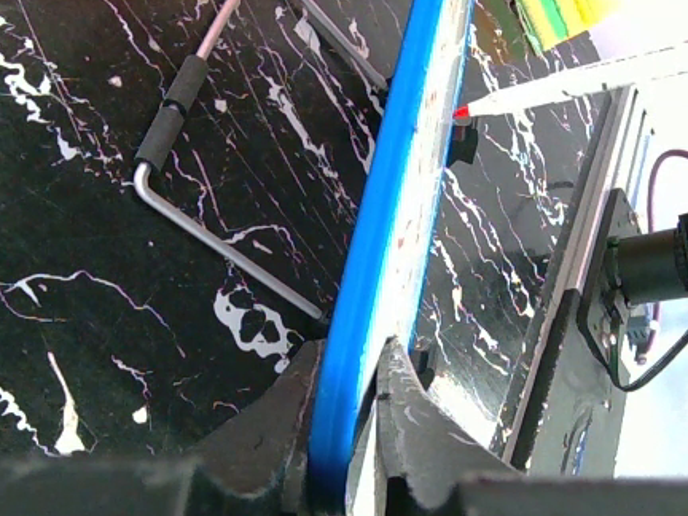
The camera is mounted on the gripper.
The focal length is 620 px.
Depth of the surface at 664,413 from the viewer in mm? Roughly is fine.
about 625 mm

what's the real distance the surface at 257,250 to the surface at 171,413
Answer in mm. Roughly is fine.
about 80 mm

How much distance separates the camera from the surface at 137,448 in mm? Roughly is fine.
about 216 mm

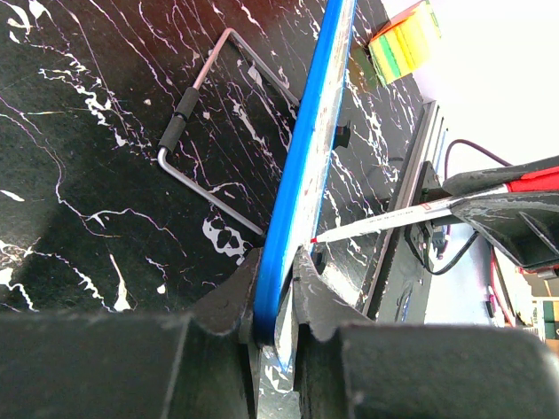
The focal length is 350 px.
Depth of the surface at 17,245 from the viewer in mm? Roughly is fine.
about 168 mm

what's the real distance the surface at 511,164 to the surface at 352,128
Answer in mm. Roughly is fine.
about 591 mm

How much distance separates the camera from the surface at 352,128 in mm? Roughly is fine.
about 450 mm

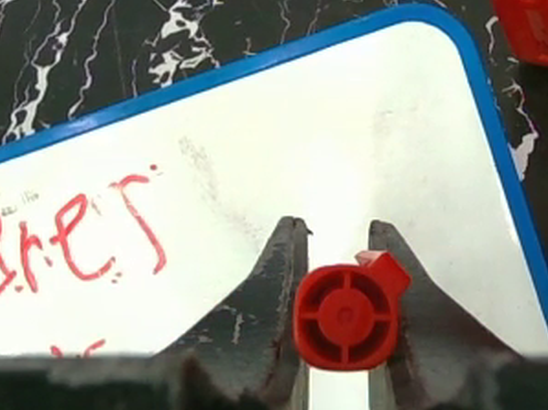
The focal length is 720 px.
Depth of the surface at 325,160 from the viewer in mm? Roughly is fine.
about 231 mm

what's the real distance the surface at 94,94 to the surface at 345,88
Answer in mm. Roughly is fine.
about 289 mm

How much distance separates the camera from the surface at 345,88 in mm? Roughly is fine.
about 225 mm

